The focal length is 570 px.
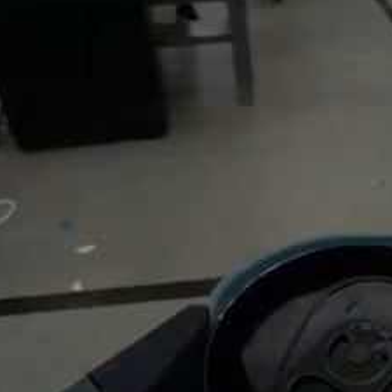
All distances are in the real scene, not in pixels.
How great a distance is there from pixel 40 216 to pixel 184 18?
60.20 inches

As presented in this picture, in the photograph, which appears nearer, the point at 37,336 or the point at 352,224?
the point at 37,336

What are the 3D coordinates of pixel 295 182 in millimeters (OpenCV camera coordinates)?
(353, -49, 1978)

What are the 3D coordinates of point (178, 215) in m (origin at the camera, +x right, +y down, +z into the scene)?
(-0.050, 0.065, 1.912)

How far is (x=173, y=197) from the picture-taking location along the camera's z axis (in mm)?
2006

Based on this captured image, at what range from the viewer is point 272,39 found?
3.17 m

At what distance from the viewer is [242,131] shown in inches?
91.86

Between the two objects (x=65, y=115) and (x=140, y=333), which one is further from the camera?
(x=65, y=115)

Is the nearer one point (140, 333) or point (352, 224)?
point (140, 333)

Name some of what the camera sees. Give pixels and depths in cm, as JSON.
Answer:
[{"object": "white can", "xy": [361, 373], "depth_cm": 9.2}]

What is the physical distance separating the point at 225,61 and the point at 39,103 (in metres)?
1.03

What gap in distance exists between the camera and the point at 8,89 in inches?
92.69

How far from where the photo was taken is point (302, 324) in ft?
0.33

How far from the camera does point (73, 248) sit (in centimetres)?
183.5

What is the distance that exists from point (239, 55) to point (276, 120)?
14.98 inches

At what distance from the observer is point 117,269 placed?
1721 millimetres

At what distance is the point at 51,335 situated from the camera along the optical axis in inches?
60.22

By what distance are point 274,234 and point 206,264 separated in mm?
236
